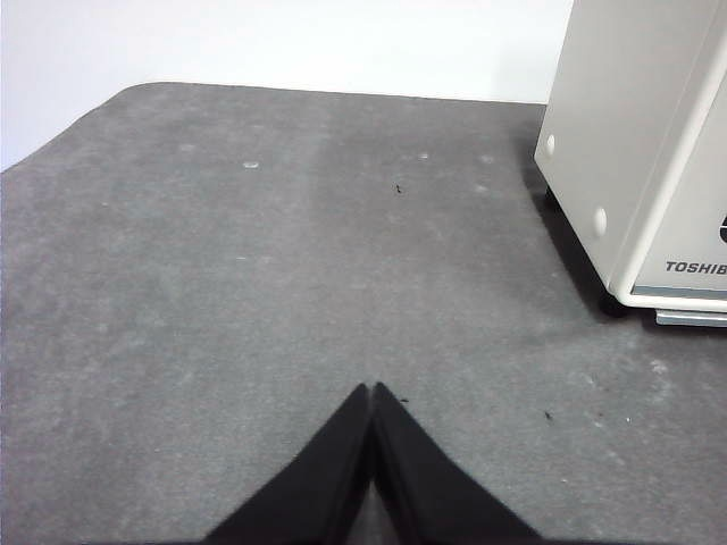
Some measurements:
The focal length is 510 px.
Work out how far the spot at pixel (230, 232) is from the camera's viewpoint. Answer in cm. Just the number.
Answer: 39.9
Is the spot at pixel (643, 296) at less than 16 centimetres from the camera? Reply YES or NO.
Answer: NO
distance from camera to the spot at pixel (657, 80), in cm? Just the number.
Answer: 26.7
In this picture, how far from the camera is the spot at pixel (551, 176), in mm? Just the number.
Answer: 417
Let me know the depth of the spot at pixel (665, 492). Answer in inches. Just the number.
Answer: 9.3
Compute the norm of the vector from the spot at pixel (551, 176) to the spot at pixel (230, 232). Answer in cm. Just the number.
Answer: 25.9
